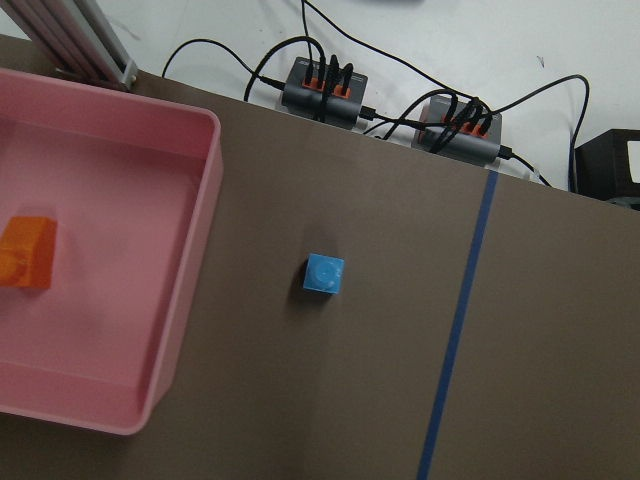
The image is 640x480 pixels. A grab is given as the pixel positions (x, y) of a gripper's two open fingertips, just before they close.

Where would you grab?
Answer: [[293, 270], [350, 279]]

